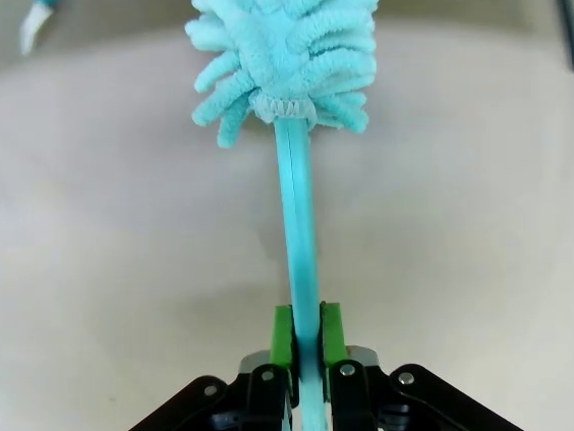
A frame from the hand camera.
Question: Between the point at (359, 428) and the point at (327, 107), how much farther out is the latter?
1) 29 millimeters
2) 139 millimeters
3) 64 millimeters
Answer: 3

Question: Tell me how far into the scene the point at (567, 36) sits, measured from the camera.
1) 161 millimeters
2) 432 millimeters
3) 98 millimeters
4) 264 millimeters
Answer: 1

Question: what is distance between the point at (427, 211) and the point at (52, 334)
1) 249 millimeters
2) 124 millimeters
Answer: 1

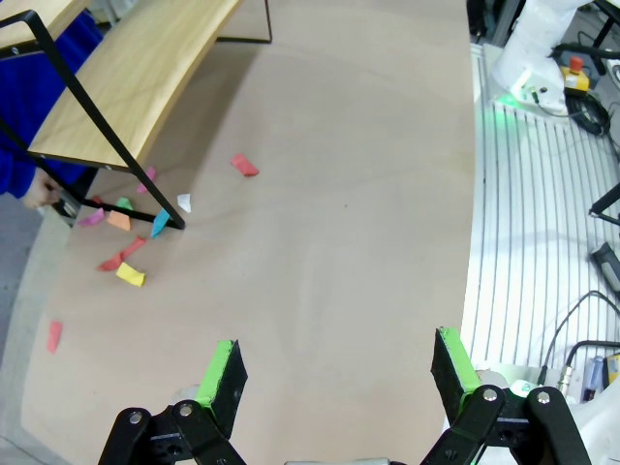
Question: Between the point at (47, 349) and the point at (201, 110), how much farther out is the latter?
1) 519 millimeters
2) 274 millimeters
3) 77 millimeters
4) 145 millimeters
Answer: 4

Question: Tell me how far into the scene the point at (564, 430) sits, measured from the camera.
1) 69 millimeters
2) 46 millimeters
3) 31 millimeters
4) 102 millimeters
Answer: 1

Question: what is distance between the point at (564, 430) and the point at (127, 188)
1) 224 millimeters
2) 578 millimeters
3) 360 millimeters
Answer: 2

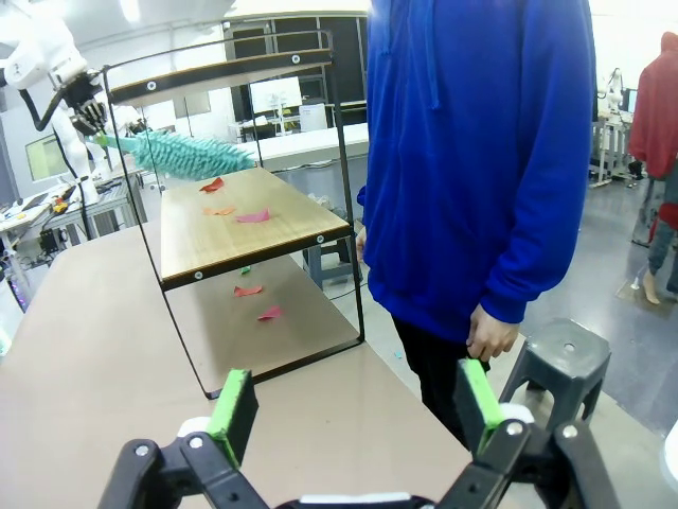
Question: Between the point at (57, 32) and the point at (611, 188), how much farther out is the latter?
1) 922 millimeters
2) 2796 millimeters
3) 1606 millimeters
4) 4867 millimeters
Answer: 2

Question: Tell me how far into the scene the point at (627, 293) sits, measured from the camera.
1) 4821 millimeters
2) 1710 millimeters
3) 2872 millimeters
Answer: 2

Question: what is distance between the point at (606, 231) and the point at (627, 293)
1) 933 millimeters
2) 246 millimeters
3) 479 millimeters
Answer: 1

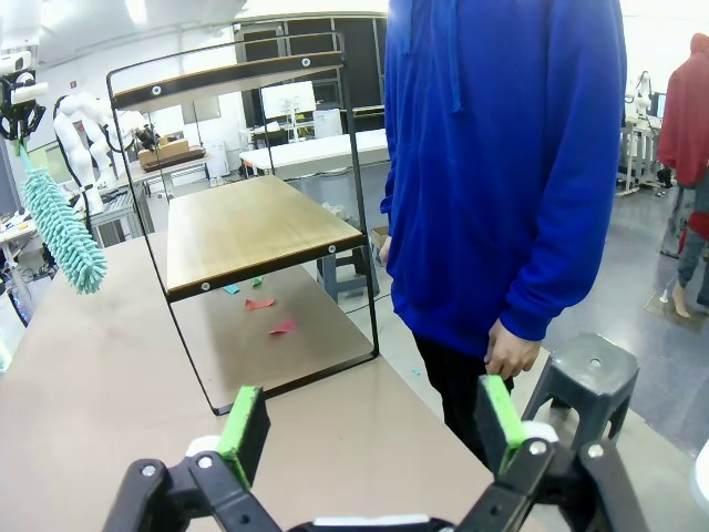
Question: Between the point at (186, 85) and the point at (535, 327), how much farther out is the latter?
1) 353 millimeters
2) 176 millimeters
3) 87 millimeters
Answer: 2

Question: Tell me how far into the scene the point at (558, 60) sits, measured from the camera.
1) 43 millimeters
2) 85 millimeters
3) 171 millimeters
4) 344 millimeters
Answer: 4

Question: what is distance between the point at (186, 85) and the point at (532, 49)
1) 713 millimeters
2) 502 millimeters
3) 353 millimeters
Answer: 3

